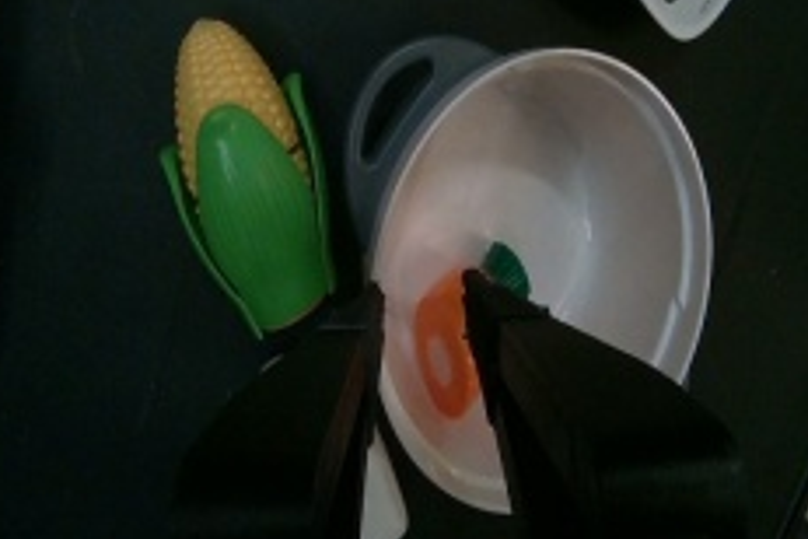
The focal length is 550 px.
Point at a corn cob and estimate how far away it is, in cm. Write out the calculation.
Position in the image: (215, 64)
Opposite edges: (176, 110), (280, 93)
Size in the image = √((280 − 176)² + (110 − 93)²) = 105 px
Physical size ≈ 3.0 cm
Depth = focal length × physical size / size in the image = 550 × 3.0 / 105 = 15.7 cm
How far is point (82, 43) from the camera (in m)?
0.17
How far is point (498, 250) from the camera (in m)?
0.20
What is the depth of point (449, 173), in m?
0.20
